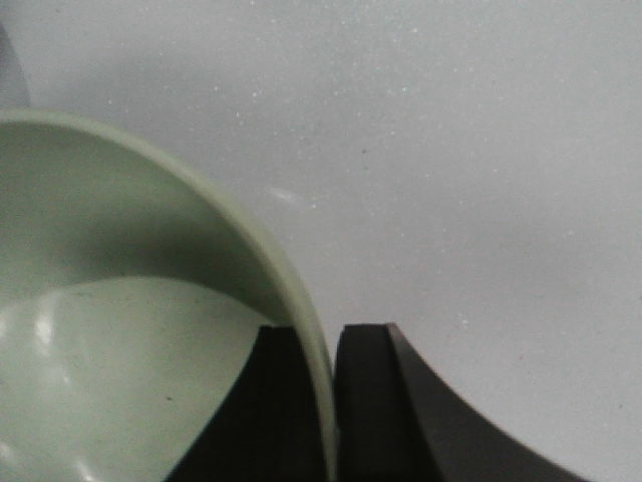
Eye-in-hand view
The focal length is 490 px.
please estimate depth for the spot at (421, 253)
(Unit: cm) That's 16.2 cm.
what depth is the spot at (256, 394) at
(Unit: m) Its depth is about 0.087 m.
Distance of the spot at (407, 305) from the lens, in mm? Close to 162 mm.
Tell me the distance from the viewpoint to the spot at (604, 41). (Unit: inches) Around 6.1 in.
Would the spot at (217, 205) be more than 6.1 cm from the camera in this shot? Yes.
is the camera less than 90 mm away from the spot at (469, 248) No.
